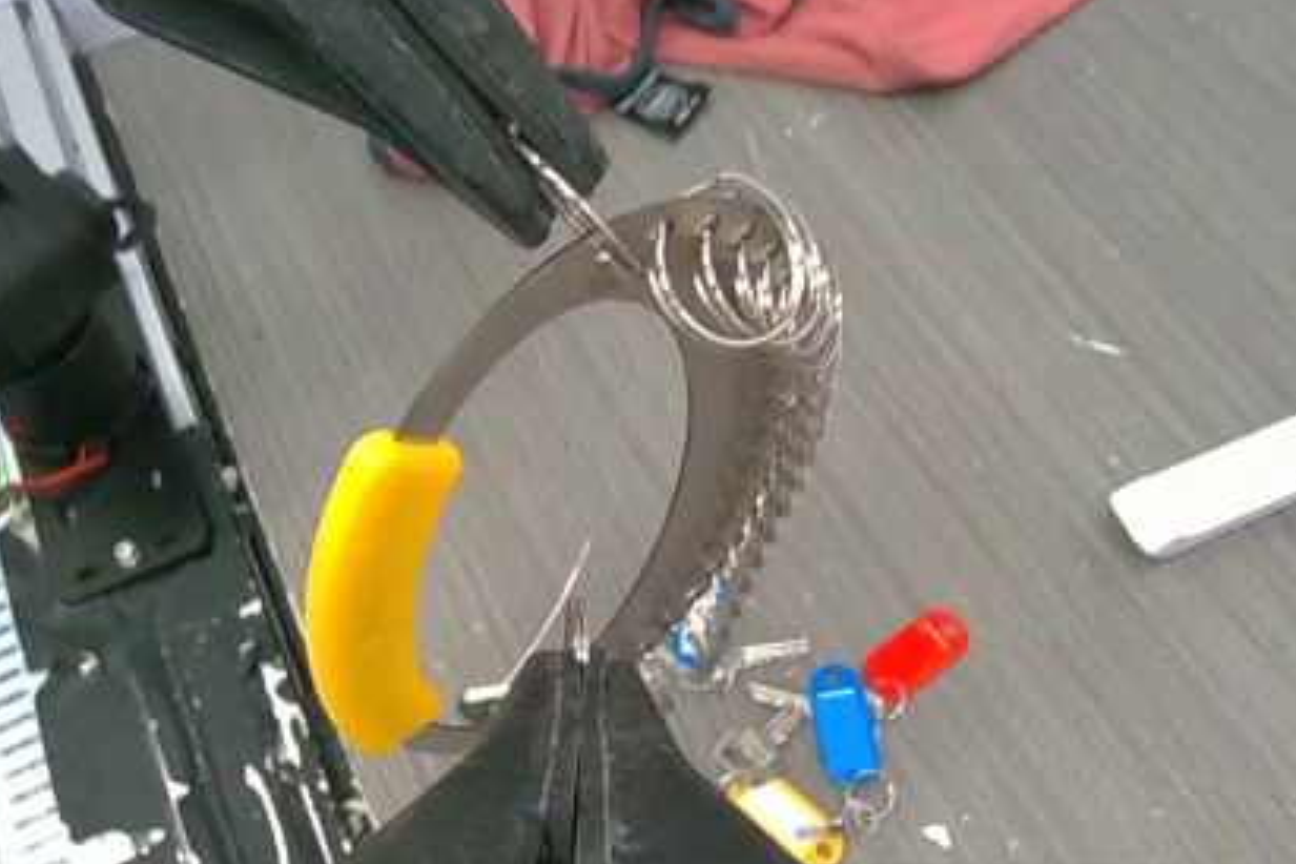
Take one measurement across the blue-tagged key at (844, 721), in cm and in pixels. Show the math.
Physical span: about 4.6 cm
Opposite edges: (831, 667), (860, 783)
Span in the image = sqrt((860 - 831)^2 + (783 - 667)^2) = 120 px
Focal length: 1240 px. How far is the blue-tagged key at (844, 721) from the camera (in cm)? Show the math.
Distance = focal length * physical span / span in the image = 1240 * 4.6 / 120 = 47.5 cm
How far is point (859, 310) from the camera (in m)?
0.572
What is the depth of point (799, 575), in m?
0.511
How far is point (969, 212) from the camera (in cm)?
59.5
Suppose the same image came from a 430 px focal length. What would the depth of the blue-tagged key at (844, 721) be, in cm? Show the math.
Distance = focal length * physical span / span in the image = 430 * 4.6 / 120 = 16.5 cm
